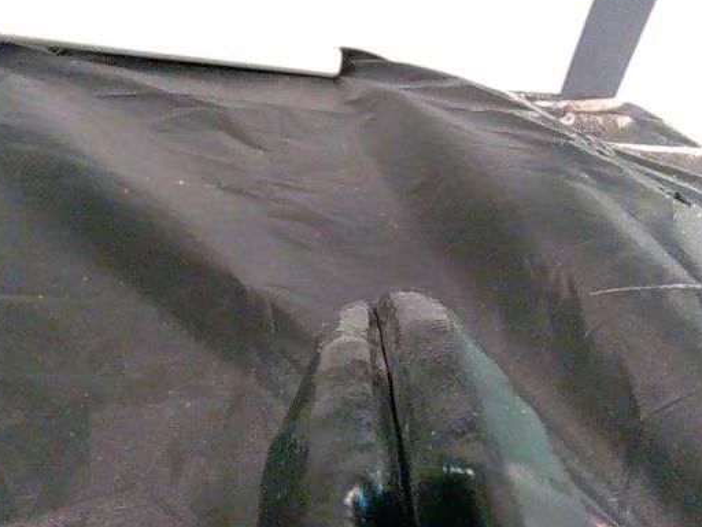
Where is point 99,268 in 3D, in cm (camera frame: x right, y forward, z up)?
(-9.9, 21.5, -0.2)

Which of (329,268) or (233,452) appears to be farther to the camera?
(329,268)

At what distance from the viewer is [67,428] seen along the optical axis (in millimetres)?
158

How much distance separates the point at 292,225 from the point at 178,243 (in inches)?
2.31

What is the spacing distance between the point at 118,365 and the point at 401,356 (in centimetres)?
13.7

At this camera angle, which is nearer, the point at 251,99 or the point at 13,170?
the point at 13,170

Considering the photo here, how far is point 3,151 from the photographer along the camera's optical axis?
0.908 ft

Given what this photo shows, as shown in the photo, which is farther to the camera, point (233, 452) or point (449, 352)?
point (233, 452)

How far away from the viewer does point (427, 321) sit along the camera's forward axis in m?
0.077

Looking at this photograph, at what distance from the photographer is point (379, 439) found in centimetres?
6.3

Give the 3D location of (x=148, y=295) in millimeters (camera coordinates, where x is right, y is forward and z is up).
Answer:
(-76, 207, -12)

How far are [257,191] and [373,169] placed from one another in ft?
0.261

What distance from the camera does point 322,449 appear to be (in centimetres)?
6.1

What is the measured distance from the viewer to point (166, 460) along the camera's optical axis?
15.5 cm

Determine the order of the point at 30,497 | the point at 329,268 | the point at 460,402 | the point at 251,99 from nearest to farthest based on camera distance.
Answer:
the point at 460,402 < the point at 30,497 < the point at 329,268 < the point at 251,99

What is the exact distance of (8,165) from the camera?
10.47 inches

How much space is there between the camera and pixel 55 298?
20.0cm

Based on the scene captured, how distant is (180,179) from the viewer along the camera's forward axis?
29.4cm

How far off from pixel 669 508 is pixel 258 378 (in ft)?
0.408

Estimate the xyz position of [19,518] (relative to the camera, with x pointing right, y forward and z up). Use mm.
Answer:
(-83, 137, -64)

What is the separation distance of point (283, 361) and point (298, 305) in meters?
0.029

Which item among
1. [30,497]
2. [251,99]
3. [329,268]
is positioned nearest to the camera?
[30,497]
